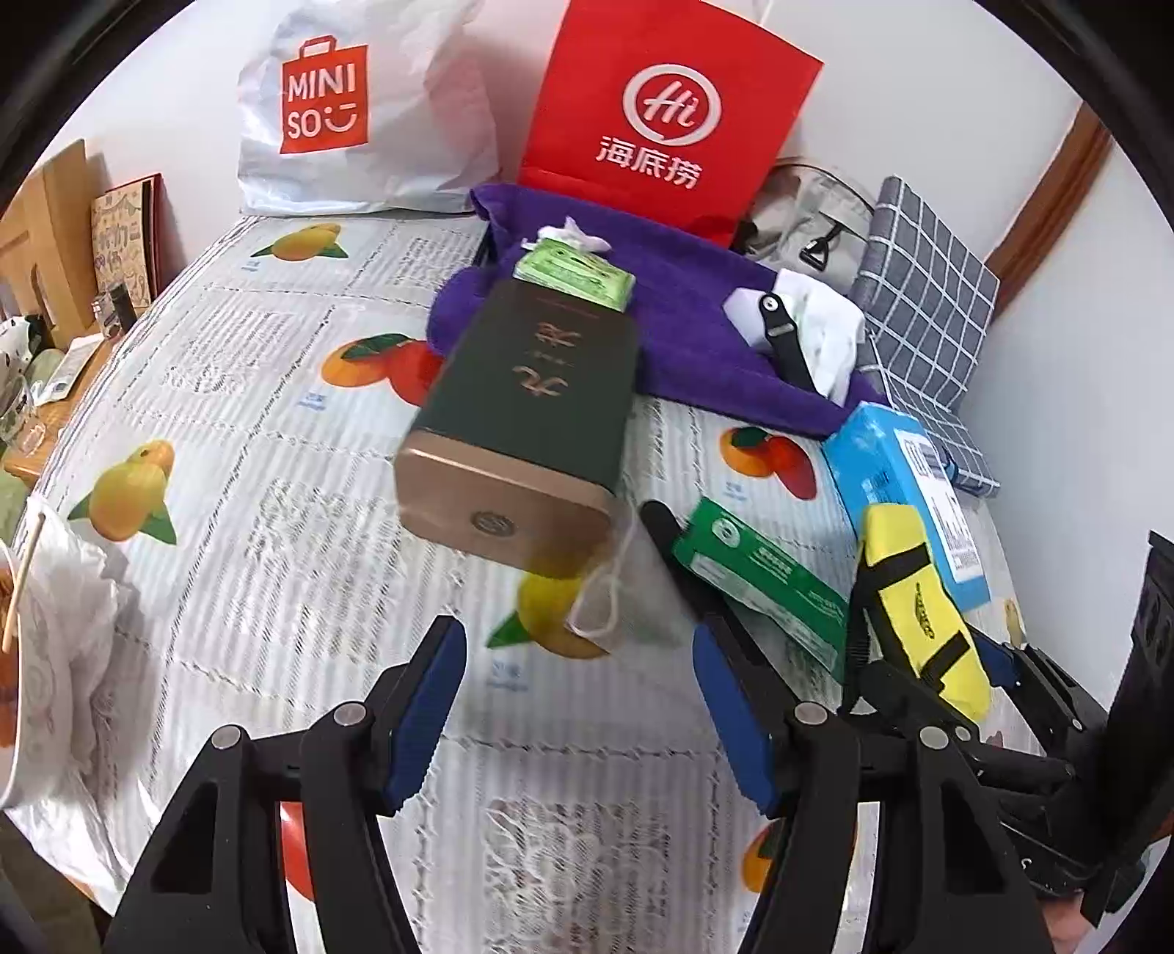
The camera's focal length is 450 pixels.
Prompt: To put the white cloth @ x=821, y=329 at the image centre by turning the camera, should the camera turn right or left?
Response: right

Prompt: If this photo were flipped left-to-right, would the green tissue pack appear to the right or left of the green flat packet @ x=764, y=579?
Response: right

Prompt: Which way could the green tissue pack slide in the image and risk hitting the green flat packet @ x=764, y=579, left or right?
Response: right

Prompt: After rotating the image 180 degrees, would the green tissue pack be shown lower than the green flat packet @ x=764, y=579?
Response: yes

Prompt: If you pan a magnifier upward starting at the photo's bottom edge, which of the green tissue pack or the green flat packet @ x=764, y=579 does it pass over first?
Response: the green flat packet

